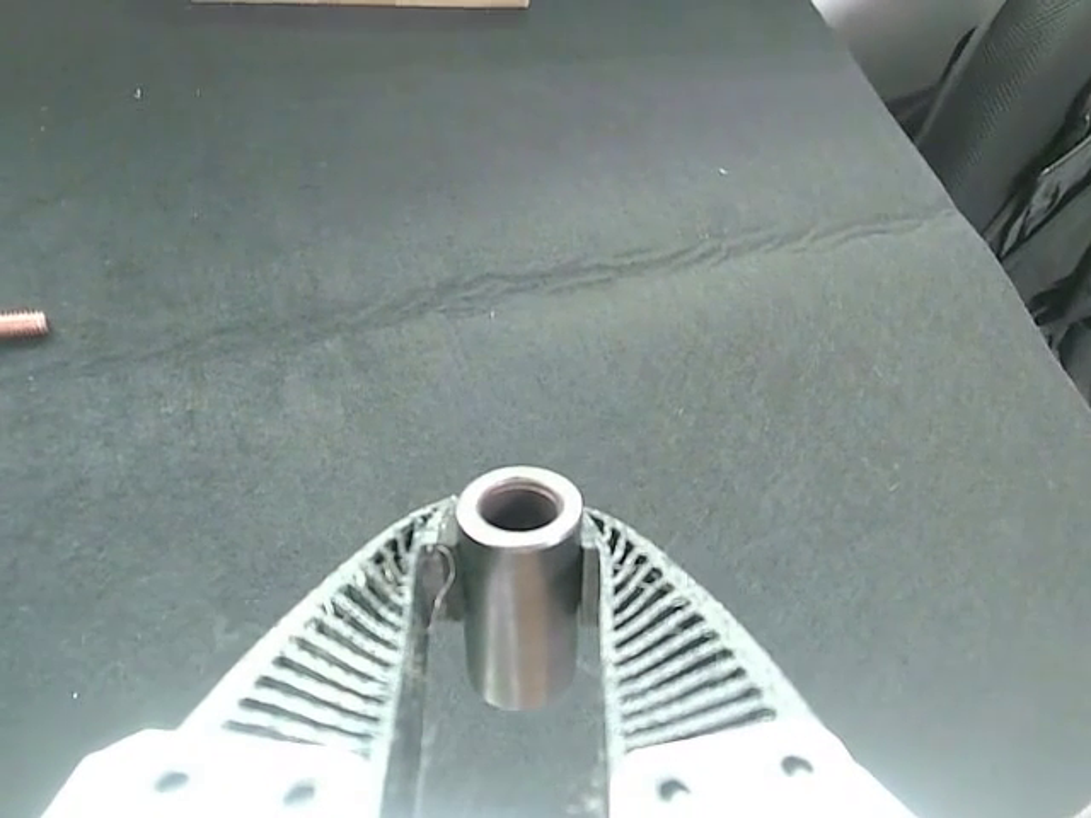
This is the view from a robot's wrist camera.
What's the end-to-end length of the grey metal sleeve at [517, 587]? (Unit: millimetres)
close to 43 millimetres

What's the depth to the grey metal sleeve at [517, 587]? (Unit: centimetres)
12.2 centimetres.

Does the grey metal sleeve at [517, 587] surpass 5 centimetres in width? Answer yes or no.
no

